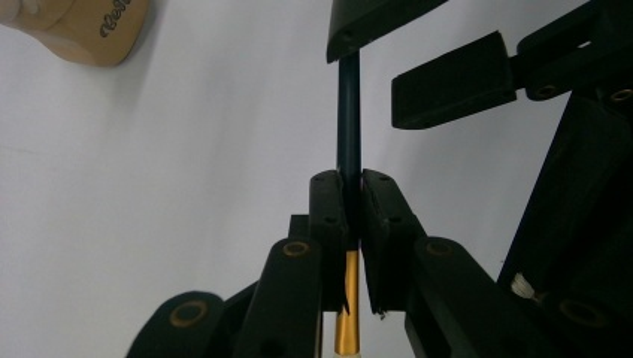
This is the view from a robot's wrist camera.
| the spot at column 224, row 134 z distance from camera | 241mm |
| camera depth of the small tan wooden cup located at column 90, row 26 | 198mm |
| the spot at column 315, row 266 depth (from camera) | 64mm |
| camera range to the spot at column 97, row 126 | 248mm |
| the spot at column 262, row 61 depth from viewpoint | 233mm |
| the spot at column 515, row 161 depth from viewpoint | 225mm |
